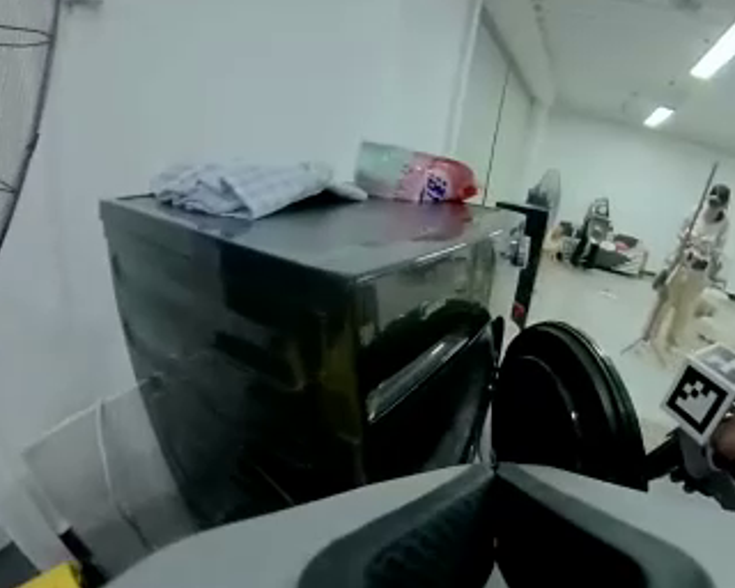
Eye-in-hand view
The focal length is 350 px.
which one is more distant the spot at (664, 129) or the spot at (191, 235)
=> spot at (664, 129)
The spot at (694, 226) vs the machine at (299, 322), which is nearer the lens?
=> machine at (299, 322)
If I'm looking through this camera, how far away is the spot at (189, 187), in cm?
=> 44.9
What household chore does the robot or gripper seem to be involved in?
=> Doing laundry
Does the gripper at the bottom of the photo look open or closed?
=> Closed
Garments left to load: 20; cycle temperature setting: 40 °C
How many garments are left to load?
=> 20 garments
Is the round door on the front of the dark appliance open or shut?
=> The round door is open.
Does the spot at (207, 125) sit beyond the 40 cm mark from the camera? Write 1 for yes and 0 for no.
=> 1
